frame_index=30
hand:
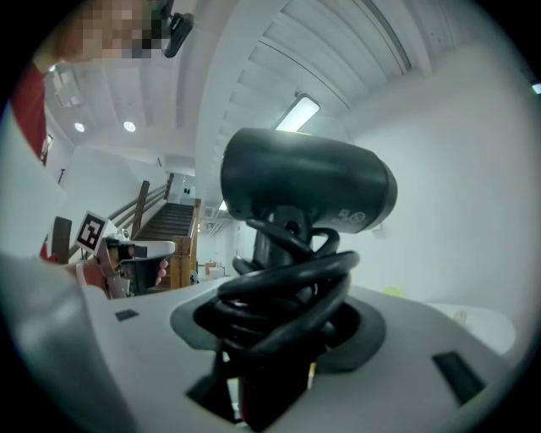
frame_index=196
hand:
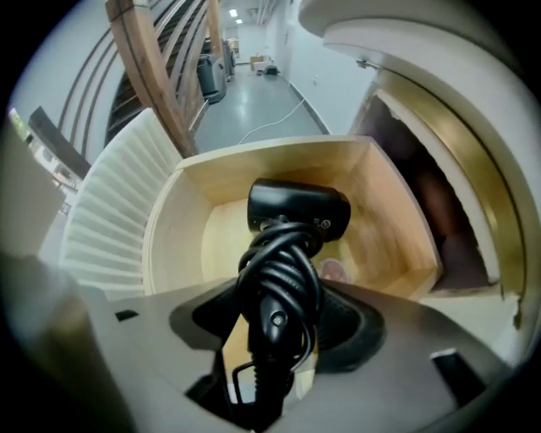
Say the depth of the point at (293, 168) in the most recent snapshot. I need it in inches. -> Maybe 6.9 inches.
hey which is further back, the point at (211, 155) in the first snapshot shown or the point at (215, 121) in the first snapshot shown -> That would be the point at (211, 155) in the first snapshot shown.
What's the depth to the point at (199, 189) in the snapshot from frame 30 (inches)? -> It's about 98.9 inches away.
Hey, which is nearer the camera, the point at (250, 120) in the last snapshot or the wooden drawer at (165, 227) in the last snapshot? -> The wooden drawer at (165, 227) in the last snapshot is closer.
